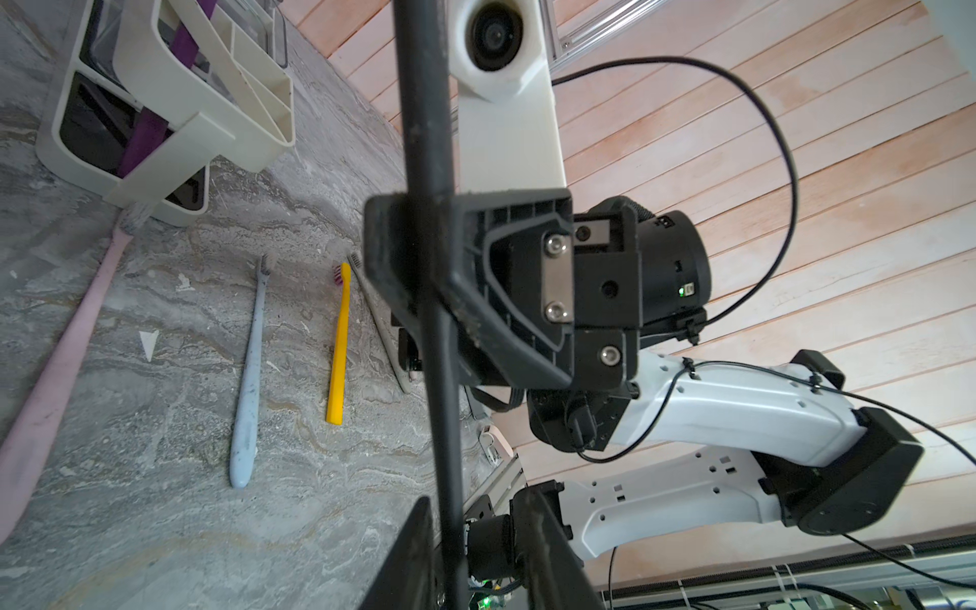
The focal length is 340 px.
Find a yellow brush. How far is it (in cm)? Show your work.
Pixel: (337, 386)
Opposite edges: (333, 424), (343, 263)
Size in the image = sqrt((343 - 333)^2 + (424 - 263)^2) = 161 px
Physical size: about 17.1 cm
Distance = focal length * physical size / size in the image = 340 * 17.1 / 161 = 36.1 cm
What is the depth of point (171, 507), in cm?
19.6
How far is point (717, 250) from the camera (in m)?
0.65
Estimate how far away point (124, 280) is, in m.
0.21
